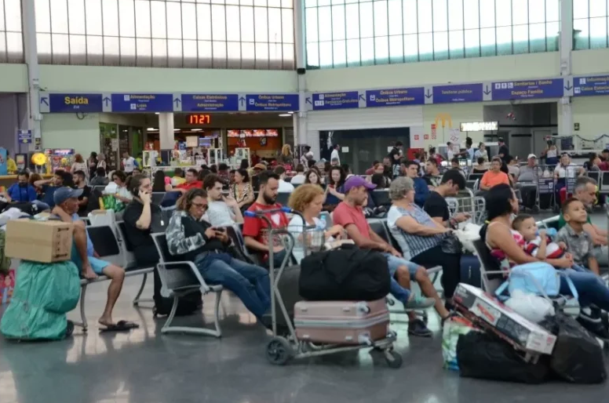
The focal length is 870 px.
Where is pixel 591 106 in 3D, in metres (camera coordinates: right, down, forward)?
(10.06, -3.34, 30.05)

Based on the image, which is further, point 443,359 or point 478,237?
point 478,237

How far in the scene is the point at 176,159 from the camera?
97.8ft

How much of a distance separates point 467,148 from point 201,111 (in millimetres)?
11193

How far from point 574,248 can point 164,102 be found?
27687mm

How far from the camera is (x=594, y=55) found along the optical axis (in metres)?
30.0

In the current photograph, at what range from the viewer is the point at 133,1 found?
3384 centimetres

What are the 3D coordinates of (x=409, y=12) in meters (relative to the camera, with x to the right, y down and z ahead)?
(4.16, -7.50, 34.25)

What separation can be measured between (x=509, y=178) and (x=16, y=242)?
11063 millimetres

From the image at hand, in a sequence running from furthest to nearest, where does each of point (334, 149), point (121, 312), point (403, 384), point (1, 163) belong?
point (334, 149), point (1, 163), point (121, 312), point (403, 384)

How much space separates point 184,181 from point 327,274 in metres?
12.4

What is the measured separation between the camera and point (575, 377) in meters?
5.57

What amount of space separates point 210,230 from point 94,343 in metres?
1.37

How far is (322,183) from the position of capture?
55.2ft

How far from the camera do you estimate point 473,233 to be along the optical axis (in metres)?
7.87

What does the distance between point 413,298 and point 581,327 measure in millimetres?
1726

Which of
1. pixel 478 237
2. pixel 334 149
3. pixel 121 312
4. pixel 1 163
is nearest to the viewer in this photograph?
pixel 478 237

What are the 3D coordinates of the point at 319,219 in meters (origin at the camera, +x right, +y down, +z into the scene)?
(0.13, 0.16, 7.66)

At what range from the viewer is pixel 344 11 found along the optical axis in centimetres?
3554

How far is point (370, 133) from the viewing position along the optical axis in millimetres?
35146

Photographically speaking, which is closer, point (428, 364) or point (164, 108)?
point (428, 364)

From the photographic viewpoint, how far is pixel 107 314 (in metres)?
8.06

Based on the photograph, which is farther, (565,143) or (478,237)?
(565,143)
